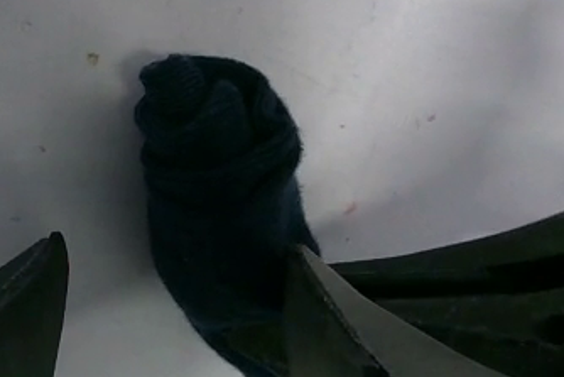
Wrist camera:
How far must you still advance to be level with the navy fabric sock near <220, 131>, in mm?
13
